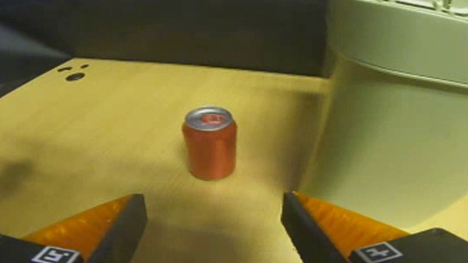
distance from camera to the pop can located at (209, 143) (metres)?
The depth is 0.288 metres.

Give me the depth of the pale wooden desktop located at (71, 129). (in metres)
0.445 metres from the camera.

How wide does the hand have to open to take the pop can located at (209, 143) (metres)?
About 0.061 metres, judging by the image.

